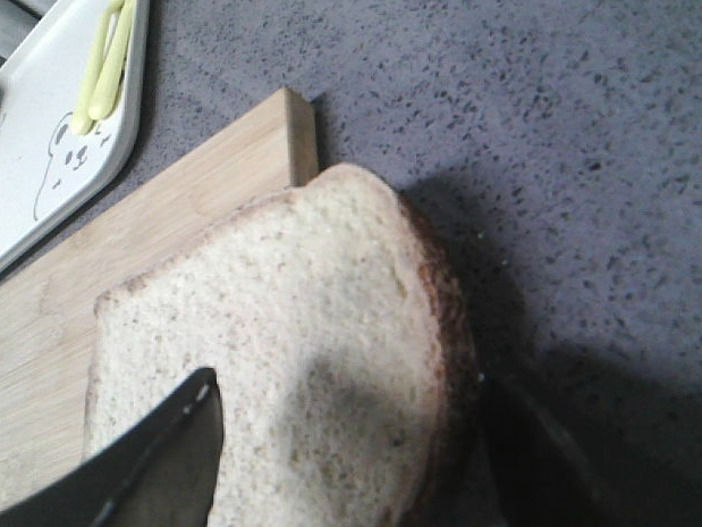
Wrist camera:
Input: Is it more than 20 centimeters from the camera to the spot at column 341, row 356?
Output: No.
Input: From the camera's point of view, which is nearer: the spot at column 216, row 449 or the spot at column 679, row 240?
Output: The spot at column 216, row 449.
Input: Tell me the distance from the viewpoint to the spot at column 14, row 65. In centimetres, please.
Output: 53.5 centimeters.
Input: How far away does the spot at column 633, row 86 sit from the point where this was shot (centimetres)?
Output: 14.6 centimeters.
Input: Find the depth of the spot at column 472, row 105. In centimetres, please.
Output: 17.7 centimeters.
